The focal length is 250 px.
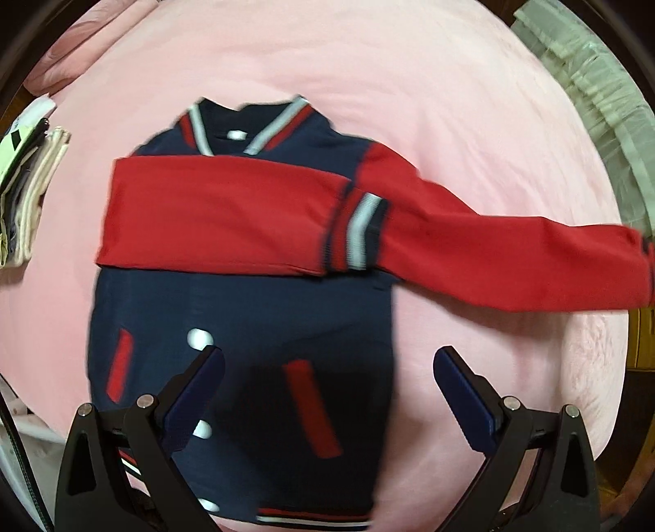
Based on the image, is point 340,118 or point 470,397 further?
point 340,118

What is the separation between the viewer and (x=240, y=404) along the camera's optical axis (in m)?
0.172

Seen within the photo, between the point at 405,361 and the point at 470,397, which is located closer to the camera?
the point at 470,397

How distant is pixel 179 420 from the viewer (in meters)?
0.062

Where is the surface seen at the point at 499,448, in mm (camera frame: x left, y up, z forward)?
(-45, -45, 43)

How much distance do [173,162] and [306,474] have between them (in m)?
0.320

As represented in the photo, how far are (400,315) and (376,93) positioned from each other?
0.769 feet

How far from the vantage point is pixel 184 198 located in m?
0.203

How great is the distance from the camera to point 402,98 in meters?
0.220

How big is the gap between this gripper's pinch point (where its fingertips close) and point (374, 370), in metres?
0.071

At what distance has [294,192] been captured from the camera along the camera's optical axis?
203 millimetres

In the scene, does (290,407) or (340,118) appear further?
(340,118)

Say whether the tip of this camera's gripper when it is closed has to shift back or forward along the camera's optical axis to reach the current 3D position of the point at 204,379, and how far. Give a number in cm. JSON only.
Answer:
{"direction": "back", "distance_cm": 4.6}

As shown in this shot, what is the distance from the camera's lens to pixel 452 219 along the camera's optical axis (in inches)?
6.81

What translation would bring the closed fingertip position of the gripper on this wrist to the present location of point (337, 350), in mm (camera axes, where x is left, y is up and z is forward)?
(-8, -20, 51)

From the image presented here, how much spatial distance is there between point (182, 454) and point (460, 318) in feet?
0.898

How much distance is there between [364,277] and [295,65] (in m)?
0.278

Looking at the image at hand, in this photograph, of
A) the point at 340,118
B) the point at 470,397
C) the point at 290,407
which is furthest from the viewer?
the point at 340,118

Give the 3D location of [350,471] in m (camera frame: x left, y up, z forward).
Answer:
(-0.019, -0.160, 0.163)

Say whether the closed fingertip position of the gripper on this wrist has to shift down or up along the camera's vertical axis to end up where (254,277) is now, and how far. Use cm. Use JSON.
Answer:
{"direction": "up", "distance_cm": 3.4}

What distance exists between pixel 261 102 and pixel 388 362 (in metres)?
0.285

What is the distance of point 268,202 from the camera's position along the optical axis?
202 mm

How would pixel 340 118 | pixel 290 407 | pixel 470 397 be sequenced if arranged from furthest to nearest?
pixel 340 118
pixel 290 407
pixel 470 397

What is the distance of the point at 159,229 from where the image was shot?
0.649 feet

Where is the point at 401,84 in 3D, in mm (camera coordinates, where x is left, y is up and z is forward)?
(-88, 226, 225)

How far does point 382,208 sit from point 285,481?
0.791 ft

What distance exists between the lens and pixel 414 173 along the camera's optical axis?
201 millimetres
